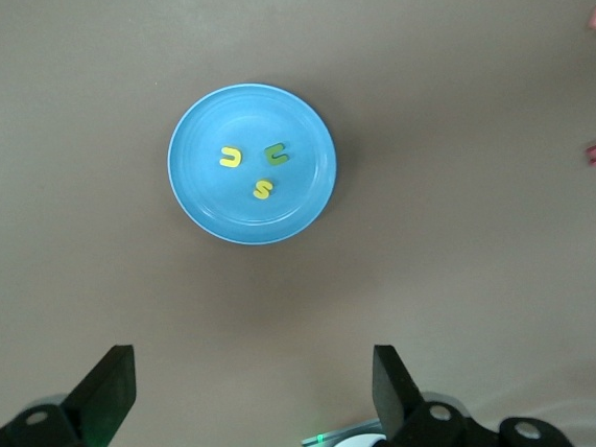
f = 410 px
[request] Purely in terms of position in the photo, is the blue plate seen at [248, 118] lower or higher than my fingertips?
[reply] Higher
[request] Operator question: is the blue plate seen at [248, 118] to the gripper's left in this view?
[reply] Yes
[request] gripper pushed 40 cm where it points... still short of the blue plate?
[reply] No
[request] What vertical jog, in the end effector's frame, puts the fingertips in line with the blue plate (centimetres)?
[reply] Up by 13.1 cm
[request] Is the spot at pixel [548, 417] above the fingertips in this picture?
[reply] No
